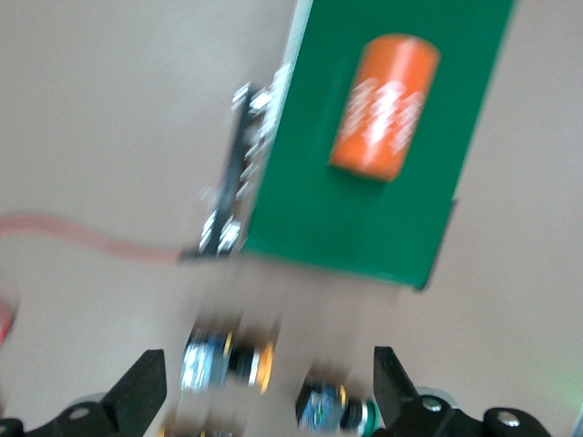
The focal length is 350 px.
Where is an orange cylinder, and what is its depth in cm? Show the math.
Position in the image: (392, 86)
Edges: (350, 94), (419, 116)
Size in the image = √((419 − 350)² + (116 − 94)²) = 72 px
Actual size ≈ 4.9 cm
Distance from the camera = focal length × actual size ÷ size in the image = 350 × 4.9 ÷ 72 = 23.8 cm
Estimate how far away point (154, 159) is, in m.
0.296
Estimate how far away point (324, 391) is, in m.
0.343
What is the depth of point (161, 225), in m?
0.306
